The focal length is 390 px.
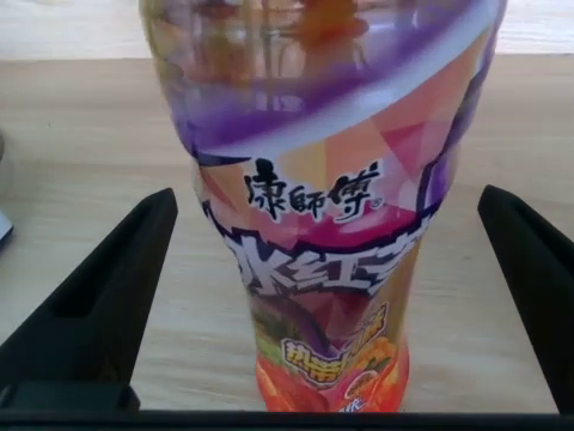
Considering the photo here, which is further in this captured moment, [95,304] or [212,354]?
[212,354]

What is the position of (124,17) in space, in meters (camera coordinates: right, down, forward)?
(-0.190, -0.234, 0.469)

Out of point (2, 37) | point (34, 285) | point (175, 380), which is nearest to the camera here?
point (175, 380)

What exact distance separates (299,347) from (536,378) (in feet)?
0.447

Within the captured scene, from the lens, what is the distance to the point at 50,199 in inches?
12.14

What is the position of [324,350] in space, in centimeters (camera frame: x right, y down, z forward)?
(1.0, 3.7, 10.6)

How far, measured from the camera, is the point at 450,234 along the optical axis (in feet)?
0.795

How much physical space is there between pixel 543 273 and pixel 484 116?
0.945 ft

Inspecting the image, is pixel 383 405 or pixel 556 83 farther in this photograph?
pixel 556 83

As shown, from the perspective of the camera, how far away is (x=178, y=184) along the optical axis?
30.5 centimetres

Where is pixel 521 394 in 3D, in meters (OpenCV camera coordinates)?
(0.106, 0.081, 0.171)

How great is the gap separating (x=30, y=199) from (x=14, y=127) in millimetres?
139

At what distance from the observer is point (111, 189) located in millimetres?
310

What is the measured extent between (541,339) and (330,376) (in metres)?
0.058

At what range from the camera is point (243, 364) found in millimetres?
195

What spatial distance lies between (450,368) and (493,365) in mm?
20

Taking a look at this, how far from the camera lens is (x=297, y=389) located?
0.128 m

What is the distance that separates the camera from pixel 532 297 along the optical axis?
0.091 m

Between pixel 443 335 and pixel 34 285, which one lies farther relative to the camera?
pixel 34 285

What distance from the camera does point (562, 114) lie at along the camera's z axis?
0.324m

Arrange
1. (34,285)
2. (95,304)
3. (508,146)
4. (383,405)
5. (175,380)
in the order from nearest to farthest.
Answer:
(95,304) → (383,405) → (175,380) → (34,285) → (508,146)

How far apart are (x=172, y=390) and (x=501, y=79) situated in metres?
0.389

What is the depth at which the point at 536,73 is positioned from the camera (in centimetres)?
37.6
